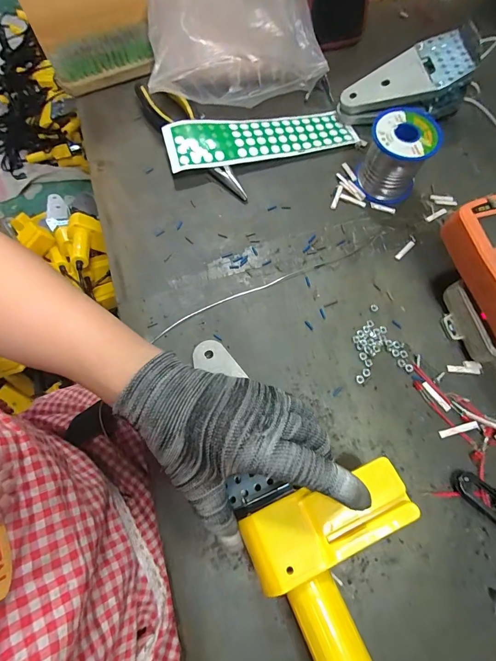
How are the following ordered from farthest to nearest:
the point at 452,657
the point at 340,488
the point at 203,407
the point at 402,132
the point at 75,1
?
the point at 75,1, the point at 402,132, the point at 452,657, the point at 203,407, the point at 340,488

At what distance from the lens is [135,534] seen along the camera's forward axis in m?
0.306

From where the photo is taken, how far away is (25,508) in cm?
20.3

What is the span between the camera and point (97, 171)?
0.391 m

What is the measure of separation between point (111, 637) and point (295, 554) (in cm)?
13.4

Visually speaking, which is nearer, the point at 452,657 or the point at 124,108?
the point at 452,657

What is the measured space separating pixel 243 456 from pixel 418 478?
0.172 meters

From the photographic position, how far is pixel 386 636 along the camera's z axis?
0.246 m

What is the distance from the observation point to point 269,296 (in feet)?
1.096

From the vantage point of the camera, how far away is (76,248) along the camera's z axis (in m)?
0.687

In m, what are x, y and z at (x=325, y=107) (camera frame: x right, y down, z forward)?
(0.097, -0.278, 0.426)

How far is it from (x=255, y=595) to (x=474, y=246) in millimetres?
322

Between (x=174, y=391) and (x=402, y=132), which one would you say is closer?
(x=174, y=391)

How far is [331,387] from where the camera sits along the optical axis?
30.6 cm

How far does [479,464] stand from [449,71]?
0.406m

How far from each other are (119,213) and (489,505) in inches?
17.22

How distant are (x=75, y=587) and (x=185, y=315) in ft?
0.695

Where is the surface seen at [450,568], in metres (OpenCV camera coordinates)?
(0.156, 0.183, 0.263)

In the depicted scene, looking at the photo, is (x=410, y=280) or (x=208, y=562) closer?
(x=208, y=562)

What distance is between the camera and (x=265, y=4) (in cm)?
38.5

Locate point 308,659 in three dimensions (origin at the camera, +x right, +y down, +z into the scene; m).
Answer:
(0.043, 0.235, 0.244)

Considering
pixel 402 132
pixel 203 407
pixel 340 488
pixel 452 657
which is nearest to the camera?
pixel 340 488

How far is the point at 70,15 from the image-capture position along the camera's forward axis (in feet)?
1.327
